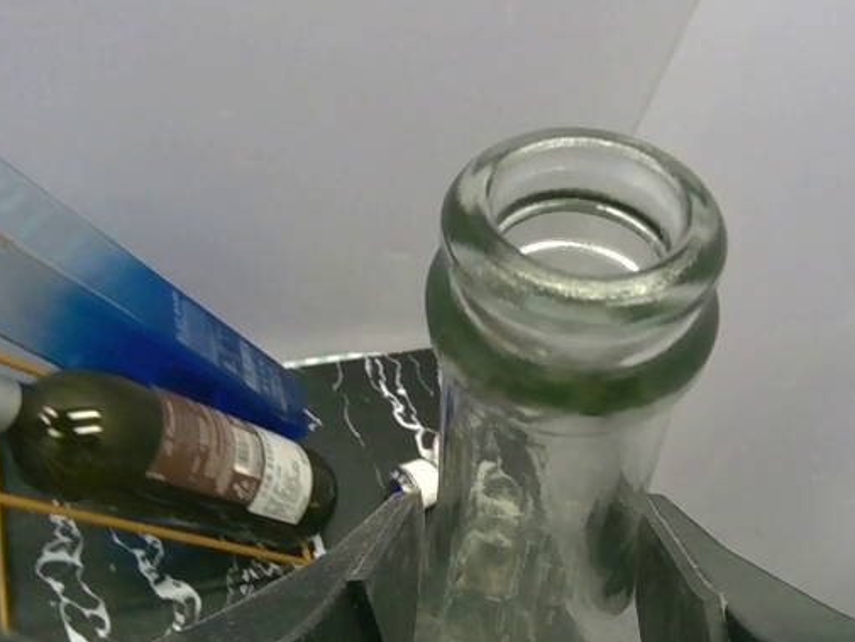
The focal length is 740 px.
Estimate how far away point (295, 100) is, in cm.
45.5
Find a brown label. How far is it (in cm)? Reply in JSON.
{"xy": [207, 463], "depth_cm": 41.8}
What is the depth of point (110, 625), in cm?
47.5
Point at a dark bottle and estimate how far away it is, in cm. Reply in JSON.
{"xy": [122, 446], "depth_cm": 37.7}
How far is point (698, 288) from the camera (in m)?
0.100
